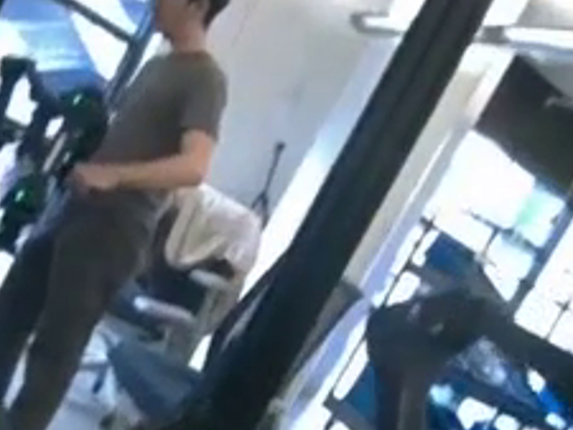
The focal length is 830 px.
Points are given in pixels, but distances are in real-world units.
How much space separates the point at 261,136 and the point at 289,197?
0.357 metres

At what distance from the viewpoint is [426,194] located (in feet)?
14.067

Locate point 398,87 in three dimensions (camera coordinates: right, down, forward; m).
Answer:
(0.075, -0.086, 0.581)

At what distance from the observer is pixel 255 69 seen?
4236 mm

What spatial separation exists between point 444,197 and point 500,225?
0.395 metres

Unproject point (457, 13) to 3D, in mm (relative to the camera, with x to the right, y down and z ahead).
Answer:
(114, -134, 580)

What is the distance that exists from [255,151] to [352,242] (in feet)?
12.326

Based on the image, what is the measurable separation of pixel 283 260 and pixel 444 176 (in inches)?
153.77

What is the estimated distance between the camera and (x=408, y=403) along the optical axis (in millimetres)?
738

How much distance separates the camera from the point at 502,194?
4855mm

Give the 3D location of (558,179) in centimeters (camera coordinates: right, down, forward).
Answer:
(158.1, -19.8, 495.0)

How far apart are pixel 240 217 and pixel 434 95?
3.016m

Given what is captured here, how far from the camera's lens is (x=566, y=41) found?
128.60 inches

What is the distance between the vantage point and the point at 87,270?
2103 mm

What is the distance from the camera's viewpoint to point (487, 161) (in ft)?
15.800

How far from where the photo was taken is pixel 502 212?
191.36 inches

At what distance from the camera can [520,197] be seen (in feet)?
16.006
